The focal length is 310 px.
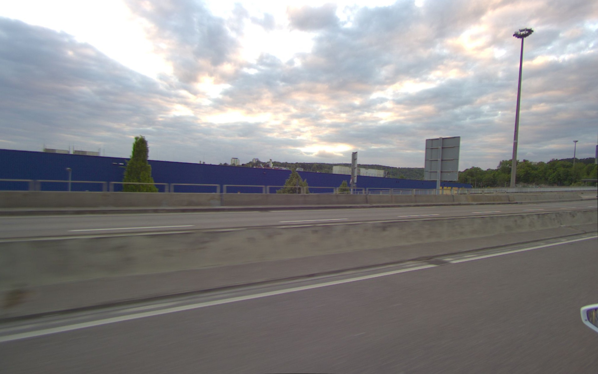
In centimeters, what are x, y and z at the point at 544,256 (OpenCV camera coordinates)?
(579, 153, 729)

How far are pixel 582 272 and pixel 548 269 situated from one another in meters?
0.58

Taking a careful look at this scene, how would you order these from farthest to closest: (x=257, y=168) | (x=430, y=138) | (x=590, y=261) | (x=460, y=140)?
(x=257, y=168)
(x=430, y=138)
(x=460, y=140)
(x=590, y=261)

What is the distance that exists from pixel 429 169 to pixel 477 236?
64.4ft

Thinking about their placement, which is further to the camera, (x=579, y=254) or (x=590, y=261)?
(x=579, y=254)

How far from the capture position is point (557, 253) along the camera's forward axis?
7.69 meters

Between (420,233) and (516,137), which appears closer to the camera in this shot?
(420,233)

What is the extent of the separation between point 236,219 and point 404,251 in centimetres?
639

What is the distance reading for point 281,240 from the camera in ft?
18.8

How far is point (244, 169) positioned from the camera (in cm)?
5690

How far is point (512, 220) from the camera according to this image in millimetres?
10225

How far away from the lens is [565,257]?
281 inches

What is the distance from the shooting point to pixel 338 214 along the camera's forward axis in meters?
13.9

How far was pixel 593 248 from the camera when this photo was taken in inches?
326

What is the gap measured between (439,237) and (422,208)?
40.1 ft

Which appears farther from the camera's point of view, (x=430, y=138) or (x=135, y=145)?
(x=135, y=145)

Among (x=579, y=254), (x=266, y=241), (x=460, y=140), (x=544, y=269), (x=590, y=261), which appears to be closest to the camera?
(x=266, y=241)

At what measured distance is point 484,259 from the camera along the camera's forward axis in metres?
6.68

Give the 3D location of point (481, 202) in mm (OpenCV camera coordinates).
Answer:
(14862, 1034, 25370)

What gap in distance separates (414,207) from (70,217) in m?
18.5

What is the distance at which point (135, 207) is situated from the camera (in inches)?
500

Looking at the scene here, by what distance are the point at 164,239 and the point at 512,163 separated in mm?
72907

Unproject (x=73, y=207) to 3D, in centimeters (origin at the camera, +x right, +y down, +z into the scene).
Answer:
(-870, 65, 1170)
